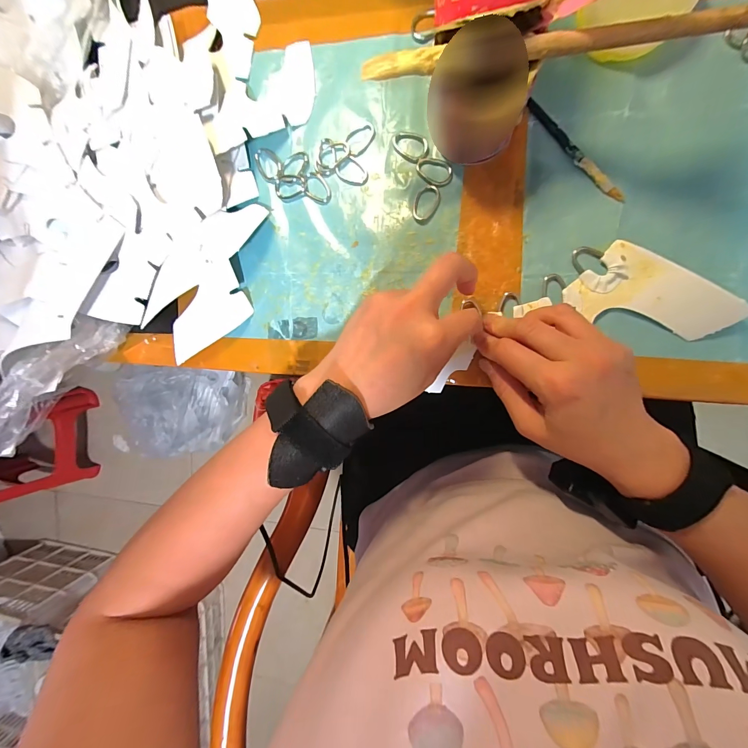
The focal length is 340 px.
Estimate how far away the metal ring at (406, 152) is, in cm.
27.2
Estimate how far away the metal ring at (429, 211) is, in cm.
27.2
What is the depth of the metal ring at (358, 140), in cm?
28.0
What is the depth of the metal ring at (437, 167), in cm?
27.1
